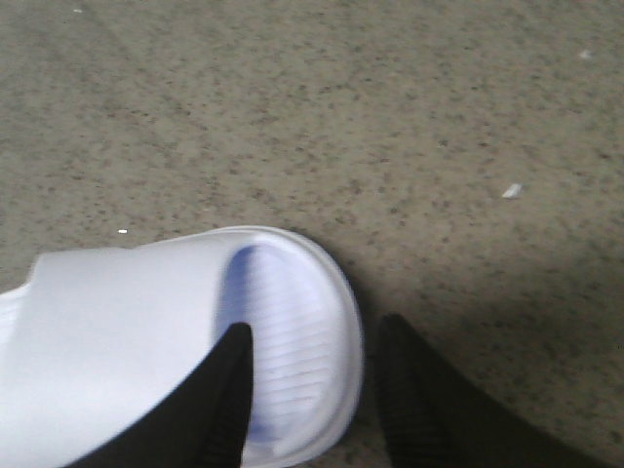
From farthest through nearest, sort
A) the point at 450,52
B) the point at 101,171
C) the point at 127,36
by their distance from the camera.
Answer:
the point at 127,36
the point at 101,171
the point at 450,52

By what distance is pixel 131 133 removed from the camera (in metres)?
0.290

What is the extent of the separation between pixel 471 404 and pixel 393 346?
0.023m

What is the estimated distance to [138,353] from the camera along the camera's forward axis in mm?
170

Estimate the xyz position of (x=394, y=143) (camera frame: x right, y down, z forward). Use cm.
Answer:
(3.6, -3.7, 22.1)

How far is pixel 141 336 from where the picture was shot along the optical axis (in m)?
0.173

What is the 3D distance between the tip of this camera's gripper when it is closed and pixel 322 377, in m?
0.054

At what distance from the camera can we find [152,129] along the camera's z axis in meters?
0.285

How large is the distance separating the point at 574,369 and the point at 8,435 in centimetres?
19.6

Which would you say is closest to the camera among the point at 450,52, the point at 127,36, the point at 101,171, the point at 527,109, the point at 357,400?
the point at 357,400

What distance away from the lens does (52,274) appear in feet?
0.631

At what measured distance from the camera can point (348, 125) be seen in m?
0.235

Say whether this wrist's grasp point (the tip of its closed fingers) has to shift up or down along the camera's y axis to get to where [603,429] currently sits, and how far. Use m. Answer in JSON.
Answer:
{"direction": "down", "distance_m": 0.033}

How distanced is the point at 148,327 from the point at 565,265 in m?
0.153

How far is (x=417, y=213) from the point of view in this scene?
20.4 cm

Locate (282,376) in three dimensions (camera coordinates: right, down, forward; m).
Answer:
(-0.012, 0.056, 0.175)

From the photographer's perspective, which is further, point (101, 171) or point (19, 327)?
point (101, 171)

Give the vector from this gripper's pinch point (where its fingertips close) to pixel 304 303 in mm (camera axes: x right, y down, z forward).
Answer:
(-5, -1, 66)

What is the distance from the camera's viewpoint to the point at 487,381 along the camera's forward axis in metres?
0.169

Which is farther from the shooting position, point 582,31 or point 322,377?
point 582,31

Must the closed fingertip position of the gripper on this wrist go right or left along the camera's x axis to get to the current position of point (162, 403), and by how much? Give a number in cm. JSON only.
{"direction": "left", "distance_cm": 2.6}

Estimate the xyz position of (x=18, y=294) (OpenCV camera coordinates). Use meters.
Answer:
(-0.121, 0.029, 0.195)

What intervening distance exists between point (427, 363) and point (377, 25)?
211 millimetres

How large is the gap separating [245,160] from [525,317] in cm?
15.2

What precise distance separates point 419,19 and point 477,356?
0.169 metres

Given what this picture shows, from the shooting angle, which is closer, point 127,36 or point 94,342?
point 94,342

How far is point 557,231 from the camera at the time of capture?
0.181 meters
